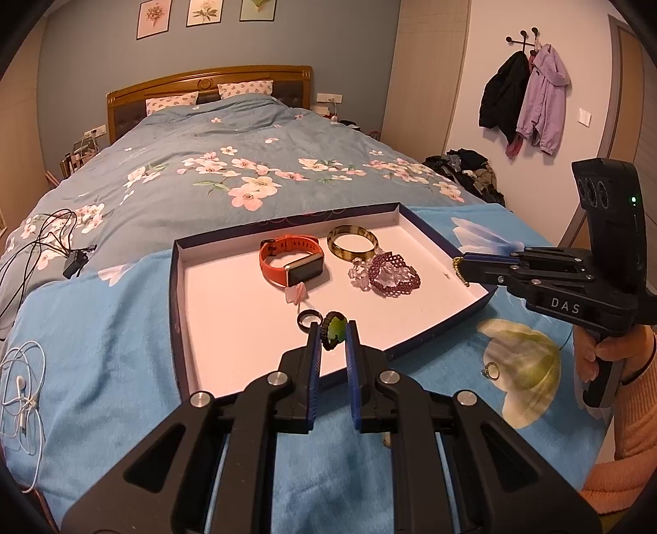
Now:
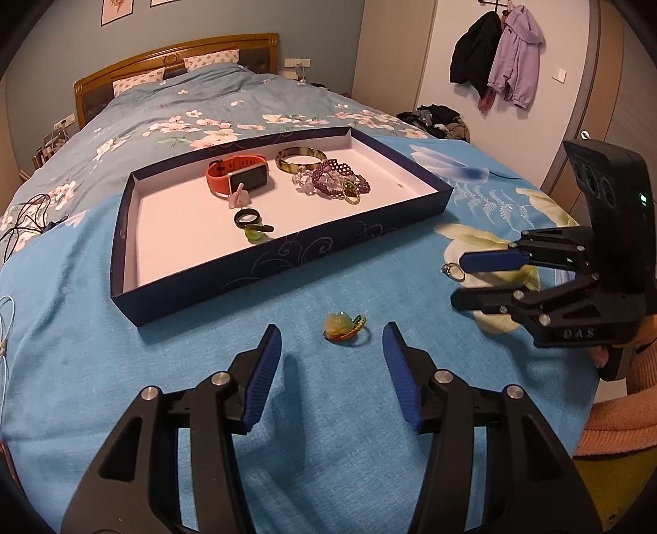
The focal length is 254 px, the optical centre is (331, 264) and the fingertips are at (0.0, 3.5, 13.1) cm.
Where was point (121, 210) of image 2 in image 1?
[172, 294]
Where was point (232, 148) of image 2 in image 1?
[283, 224]
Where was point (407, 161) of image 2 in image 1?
[455, 251]
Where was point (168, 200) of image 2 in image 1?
[218, 278]
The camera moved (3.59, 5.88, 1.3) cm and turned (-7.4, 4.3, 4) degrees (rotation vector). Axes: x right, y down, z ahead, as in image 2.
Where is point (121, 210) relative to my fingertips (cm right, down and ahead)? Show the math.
In image 1: (172, 294)
Lens distortion: too large to triangulate
Depth ≈ 15.8 cm
Right of the camera ≈ -18.1 cm
Down from the camera ≈ -4.7 cm
Offset = (right, down, depth) − fingertips = (-18.1, -4.7, 15.8) − (0.0, 3.5, 13.1) = (-18.1, -8.2, 2.7) cm
Is that point where the fingertips would close? no
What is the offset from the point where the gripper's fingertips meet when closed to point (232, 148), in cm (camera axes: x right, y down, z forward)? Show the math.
In image 1: (283, 224)
Lens distortion: too large to triangulate
Depth ≈ 25.8 cm
Right of the camera ≈ -11.7 cm
Down from the camera ≈ -13.7 cm
Offset = (right, down, depth) − fingertips = (-11.7, -13.7, 25.8) − (0.0, 3.5, 13.1) = (-11.7, -17.2, 12.7) cm
Is that point where the fingertips would close? no
